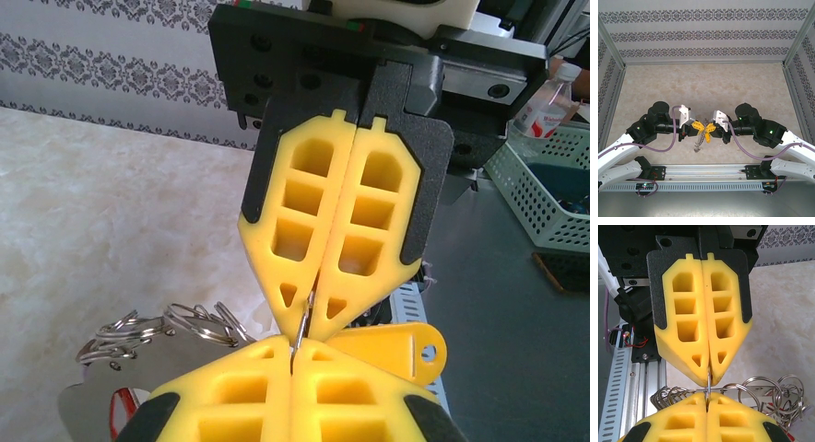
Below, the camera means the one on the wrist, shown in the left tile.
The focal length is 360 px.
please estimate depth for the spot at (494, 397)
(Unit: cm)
39.1 cm.
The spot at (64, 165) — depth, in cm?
56.7 cm.
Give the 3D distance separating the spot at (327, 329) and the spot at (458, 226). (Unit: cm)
58.3 cm.
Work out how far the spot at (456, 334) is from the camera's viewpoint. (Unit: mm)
446 mm.
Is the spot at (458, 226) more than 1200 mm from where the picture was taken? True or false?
False.
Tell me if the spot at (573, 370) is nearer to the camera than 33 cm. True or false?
False.
